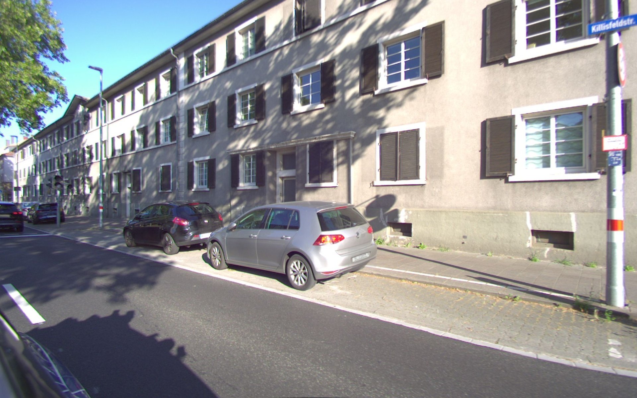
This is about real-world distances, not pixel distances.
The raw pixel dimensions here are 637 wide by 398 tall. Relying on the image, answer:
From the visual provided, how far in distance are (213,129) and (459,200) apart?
40.5ft

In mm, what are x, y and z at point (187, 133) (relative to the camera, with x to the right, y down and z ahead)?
(-6883, -3430, 18139)

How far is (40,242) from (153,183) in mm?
8554

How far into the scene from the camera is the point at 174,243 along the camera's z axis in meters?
9.29

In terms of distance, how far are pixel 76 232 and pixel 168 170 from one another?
221 inches

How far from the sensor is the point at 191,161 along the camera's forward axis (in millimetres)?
17962

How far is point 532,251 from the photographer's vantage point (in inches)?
304

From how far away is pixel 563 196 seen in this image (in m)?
7.39

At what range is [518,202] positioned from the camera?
795cm

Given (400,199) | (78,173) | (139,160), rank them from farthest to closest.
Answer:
(78,173) → (139,160) → (400,199)

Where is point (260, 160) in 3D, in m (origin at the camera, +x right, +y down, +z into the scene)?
(-2.23, -1.53, 13.90)

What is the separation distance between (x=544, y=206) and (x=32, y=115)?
25.3 meters

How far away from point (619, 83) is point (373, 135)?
20.5 feet

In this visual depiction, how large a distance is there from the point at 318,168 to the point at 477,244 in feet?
18.7

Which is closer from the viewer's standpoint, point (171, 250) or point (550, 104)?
point (550, 104)

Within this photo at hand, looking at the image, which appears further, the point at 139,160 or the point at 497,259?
the point at 139,160

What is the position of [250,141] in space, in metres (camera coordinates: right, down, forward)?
(-2.81, -2.45, 14.69)

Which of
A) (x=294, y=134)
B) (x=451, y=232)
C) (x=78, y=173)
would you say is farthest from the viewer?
(x=78, y=173)

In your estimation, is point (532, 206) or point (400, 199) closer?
point (532, 206)

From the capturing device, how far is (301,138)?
12.7 m

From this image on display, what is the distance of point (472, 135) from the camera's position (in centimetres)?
861

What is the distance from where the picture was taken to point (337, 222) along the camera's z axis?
18.1ft

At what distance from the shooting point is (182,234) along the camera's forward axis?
9315mm
